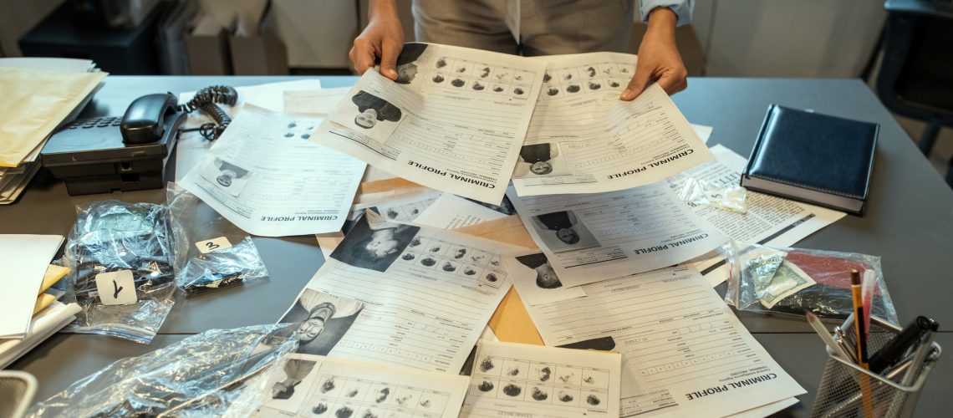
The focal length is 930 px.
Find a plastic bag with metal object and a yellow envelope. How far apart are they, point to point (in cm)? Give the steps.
Plastic bag with metal object: at (802, 281), depth ≈ 95.4 cm
Yellow envelope: at (511, 303), depth ≈ 93.1 cm
Offset in the image plane ≈ 30.2 cm
Depth offset = 95.4 − 93.1 = 2.3 cm
Distance = √(offset in the image plane² + depth offset²) = √(30.2² + 2.3²) = 30.3 cm
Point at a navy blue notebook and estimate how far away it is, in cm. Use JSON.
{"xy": [812, 159], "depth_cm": 112.3}
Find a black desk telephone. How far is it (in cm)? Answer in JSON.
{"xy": [130, 143], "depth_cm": 107.0}
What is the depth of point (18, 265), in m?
0.927
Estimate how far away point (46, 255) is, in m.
0.946
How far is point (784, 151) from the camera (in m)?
1.138
